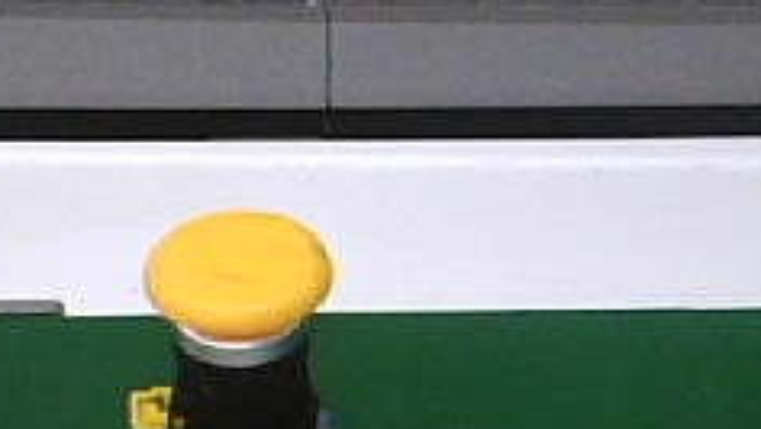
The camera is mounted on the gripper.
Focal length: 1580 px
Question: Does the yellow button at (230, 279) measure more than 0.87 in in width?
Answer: yep

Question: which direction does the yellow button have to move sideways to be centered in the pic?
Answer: right

